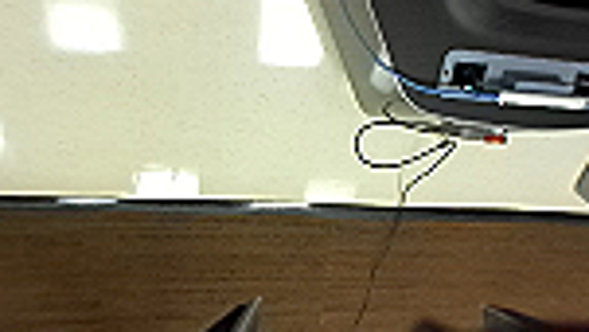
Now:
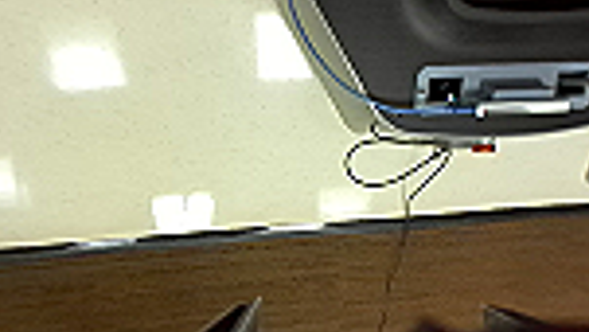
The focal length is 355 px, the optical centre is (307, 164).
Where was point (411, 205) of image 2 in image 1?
[406, 194]
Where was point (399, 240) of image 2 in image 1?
[391, 228]
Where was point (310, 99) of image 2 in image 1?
[321, 78]
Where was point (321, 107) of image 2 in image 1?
[333, 86]
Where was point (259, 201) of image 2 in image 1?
[258, 174]
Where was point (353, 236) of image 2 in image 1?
[345, 219]
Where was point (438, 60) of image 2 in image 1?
[467, 44]
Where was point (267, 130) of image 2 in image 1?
[275, 104]
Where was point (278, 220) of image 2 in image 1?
[271, 196]
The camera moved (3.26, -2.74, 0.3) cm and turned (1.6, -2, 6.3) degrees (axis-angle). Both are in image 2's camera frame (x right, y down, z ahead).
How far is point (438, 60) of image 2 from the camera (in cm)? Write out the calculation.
Match in image 1: (467, 44)
Lens distortion: small
Without the rotation = (467, 44) rotated by (-1.6, 2, -6.3) degrees = (467, 36)
Parallax in x = 467 − 438 = 29 px
Pixels from centre = 467 − 307 = 160 px
Depth = (focal length × move right − pixels from centre × move ahead) / parallax = (355 × 3.26 − 160 × 0.3) / 29 = (1157.3 − 48) / 29 = 1109.3 / 29 = 38.3 cm
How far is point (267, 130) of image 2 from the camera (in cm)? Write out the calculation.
Match in image 1: (275, 104)
Lens distortion: small
Without the rotation = (275, 104) rotated by (-1.6, 2, -6.3) degrees = (282, 117)
Parallax in x = 282 − 267 = 15 px
Pixels from centre = 282 − 307 = -25 px
Depth = (focal length × move right − pixels from centre × move ahead) / parallax = (355 × 3.26 − (-25) × 0.3) / 15 = (1157.3 − (-7.5)) / 15 = 1164.8 / 15 = 77.7 cm
